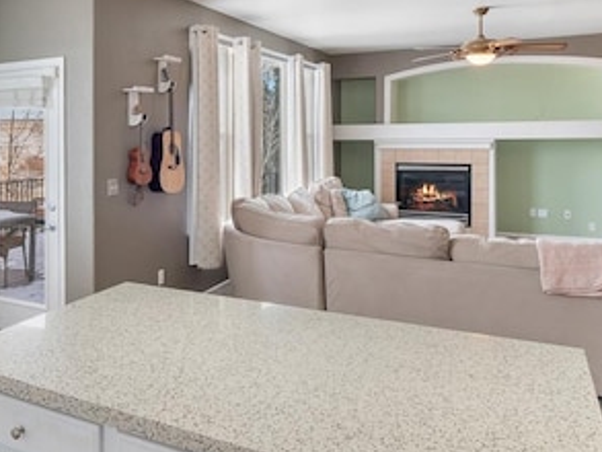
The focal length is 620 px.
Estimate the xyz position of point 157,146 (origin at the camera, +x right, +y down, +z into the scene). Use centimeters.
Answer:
(-110, -60, 460)

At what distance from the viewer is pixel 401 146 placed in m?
8.66

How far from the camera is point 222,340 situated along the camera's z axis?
162 cm

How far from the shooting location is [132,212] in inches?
174

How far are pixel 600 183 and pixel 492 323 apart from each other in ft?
17.5

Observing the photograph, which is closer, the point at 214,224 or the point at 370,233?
the point at 370,233

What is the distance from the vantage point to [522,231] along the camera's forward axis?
8.86 meters

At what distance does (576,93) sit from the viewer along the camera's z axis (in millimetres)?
8545

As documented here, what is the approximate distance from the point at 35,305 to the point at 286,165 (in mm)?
3547

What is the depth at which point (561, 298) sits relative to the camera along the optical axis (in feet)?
12.3

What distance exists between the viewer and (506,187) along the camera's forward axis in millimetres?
8856

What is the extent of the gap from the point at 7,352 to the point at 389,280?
2964 millimetres

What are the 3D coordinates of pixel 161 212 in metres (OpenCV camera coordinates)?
(-1.11, -0.11, 4.78)

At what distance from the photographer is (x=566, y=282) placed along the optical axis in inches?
146

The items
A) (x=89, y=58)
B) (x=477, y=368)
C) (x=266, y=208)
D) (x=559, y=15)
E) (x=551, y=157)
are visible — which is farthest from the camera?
(x=551, y=157)

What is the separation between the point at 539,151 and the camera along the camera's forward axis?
8.71 meters

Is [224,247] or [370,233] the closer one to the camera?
[370,233]

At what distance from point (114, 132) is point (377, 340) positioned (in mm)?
3043

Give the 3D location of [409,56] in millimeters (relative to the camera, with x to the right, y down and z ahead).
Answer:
(1343, -2227, 8503)

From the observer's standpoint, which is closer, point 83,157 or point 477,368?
point 477,368

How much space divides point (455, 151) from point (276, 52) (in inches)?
114

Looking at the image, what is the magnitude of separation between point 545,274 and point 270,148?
12.6 ft

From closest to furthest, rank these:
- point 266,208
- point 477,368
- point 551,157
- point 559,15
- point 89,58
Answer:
1. point 477,368
2. point 89,58
3. point 266,208
4. point 559,15
5. point 551,157
